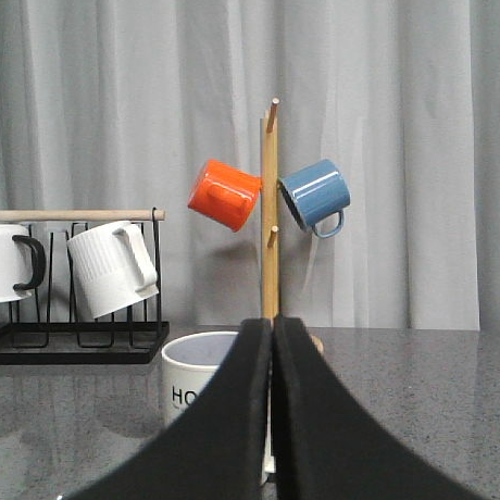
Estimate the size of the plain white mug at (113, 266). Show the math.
Physical span ≈ 9.9 cm
Edges: (97, 226), (128, 305)
Span in the image = sqrt((128 - 97)^2 + (305 - 226)^2) = 85 px
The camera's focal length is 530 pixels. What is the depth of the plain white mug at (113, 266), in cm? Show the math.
Depth = focal length * physical span / span in the image = 530 * 9.9 / 85 = 61.7 cm
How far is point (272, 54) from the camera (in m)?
0.78
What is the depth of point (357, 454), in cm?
6.5
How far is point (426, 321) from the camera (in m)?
0.77
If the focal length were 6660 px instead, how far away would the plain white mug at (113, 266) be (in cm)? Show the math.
Depth = focal length * physical span / span in the image = 6660 * 9.9 / 85 = 775.7 cm
